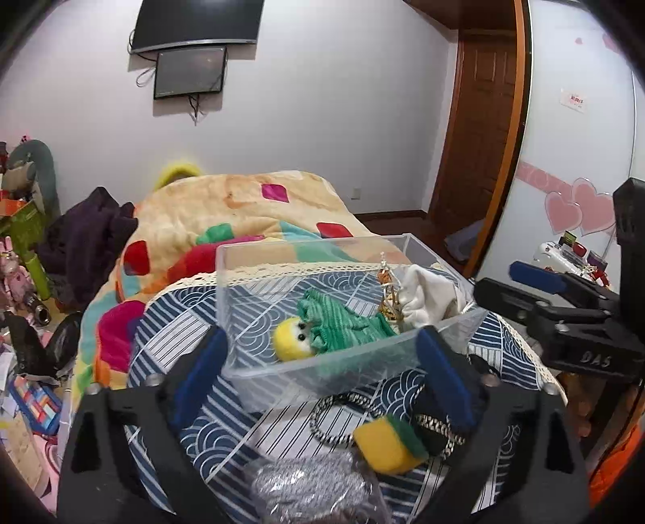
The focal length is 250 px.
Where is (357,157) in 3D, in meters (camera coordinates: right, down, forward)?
(0.255, -0.770, 1.719)

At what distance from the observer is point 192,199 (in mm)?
631

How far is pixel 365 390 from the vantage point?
0.20 meters

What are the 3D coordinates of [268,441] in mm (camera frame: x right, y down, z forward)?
(-43, 141, 152)

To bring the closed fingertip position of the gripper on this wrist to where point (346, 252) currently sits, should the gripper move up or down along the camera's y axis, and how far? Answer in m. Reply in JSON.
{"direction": "up", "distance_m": 0.046}

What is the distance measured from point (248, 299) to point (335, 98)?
5.169 feet

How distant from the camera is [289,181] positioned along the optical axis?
813 millimetres

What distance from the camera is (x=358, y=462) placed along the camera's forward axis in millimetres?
127

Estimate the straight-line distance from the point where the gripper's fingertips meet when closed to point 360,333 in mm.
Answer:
82

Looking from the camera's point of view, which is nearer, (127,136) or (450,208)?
(127,136)

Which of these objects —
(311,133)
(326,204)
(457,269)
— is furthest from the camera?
(457,269)

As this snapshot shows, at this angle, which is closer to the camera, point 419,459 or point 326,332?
point 419,459

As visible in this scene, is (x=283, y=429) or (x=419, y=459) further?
(x=283, y=429)

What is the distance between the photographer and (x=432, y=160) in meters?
2.06

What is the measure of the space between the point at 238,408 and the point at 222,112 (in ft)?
4.80

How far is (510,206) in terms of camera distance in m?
1.01

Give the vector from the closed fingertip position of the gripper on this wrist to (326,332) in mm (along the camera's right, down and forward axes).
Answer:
(3, 22, 60)

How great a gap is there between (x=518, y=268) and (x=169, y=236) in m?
0.65

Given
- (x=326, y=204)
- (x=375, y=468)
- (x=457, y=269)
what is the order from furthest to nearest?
(x=457, y=269)
(x=326, y=204)
(x=375, y=468)

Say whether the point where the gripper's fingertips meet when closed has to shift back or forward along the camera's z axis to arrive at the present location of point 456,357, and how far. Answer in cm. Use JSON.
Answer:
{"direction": "back", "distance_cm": 5.0}

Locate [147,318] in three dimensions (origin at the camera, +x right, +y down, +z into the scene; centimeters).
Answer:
(-21.2, 6.9, 23.8)

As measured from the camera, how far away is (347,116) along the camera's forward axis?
4.924 ft

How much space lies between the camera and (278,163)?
4.881 ft

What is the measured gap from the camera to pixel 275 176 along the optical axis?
0.81 metres

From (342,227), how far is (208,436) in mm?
584

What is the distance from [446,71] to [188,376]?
2.59m

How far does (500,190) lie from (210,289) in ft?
4.40
